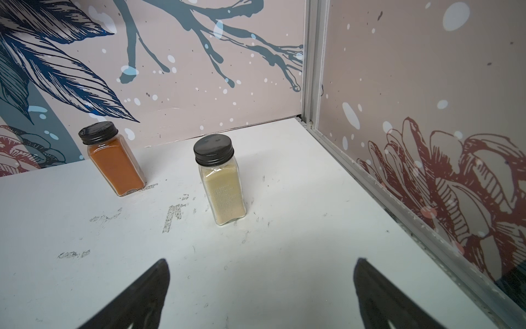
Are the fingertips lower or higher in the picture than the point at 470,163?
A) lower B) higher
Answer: A
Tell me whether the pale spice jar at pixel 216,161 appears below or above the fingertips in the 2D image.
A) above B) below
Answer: A
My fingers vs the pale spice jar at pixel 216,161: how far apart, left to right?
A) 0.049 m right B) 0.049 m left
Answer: B
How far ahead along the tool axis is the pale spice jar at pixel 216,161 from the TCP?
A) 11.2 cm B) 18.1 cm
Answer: A
